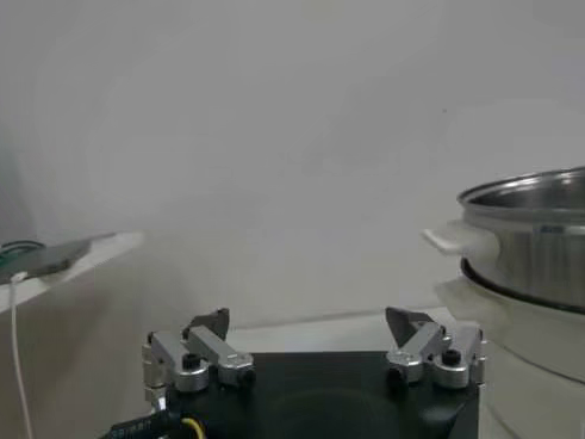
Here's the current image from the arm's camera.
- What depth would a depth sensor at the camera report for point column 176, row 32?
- The camera is separated from point column 176, row 32 by 66.3 cm.
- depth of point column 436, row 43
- The depth of point column 436, row 43 is 61.8 cm.
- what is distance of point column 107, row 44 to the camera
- The distance between the lens and point column 107, row 44 is 68.0 cm.
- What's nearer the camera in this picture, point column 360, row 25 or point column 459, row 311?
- For point column 360, row 25 versus point column 459, row 311, closer to the camera is point column 459, row 311.
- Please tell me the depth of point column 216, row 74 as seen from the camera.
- The distance between the lens and point column 216, row 74 is 66.6 cm.
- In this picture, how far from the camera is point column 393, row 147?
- From the lens, point column 393, row 147 is about 65.0 cm away.
